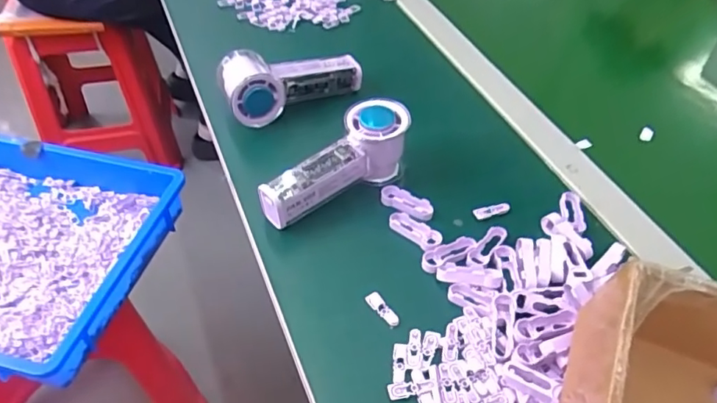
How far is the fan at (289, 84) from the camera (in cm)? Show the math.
Edge pixels: (218, 82), (360, 89)
Real span ≈ 15.6 cm
Span in pixels = √((360 − 218)² + (89 − 82)²) = 142 px
Focal length ≈ 540 px
Depth = focal length × real span / span in pixels = 540 × 15.6 / 142 = 59.3 cm
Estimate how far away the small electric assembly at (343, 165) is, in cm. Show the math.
Edge pixels: (272, 226), (408, 109)
Real span ≈ 16.6 cm
Span in pixels = √((408 − 272)² + (226 − 109)²) = 179 px
Depth = focal length × real span / span in pixels = 540 × 16.6 / 179 = 50.1 cm
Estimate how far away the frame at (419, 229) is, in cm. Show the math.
Edge pixels: (391, 213), (439, 244)
Real span ≈ 5.1 cm
Span in pixels = √((439 − 391)² + (244 − 213)²) = 57 px
Depth = focal length × real span / span in pixels = 540 × 5.1 / 57 = 48.3 cm
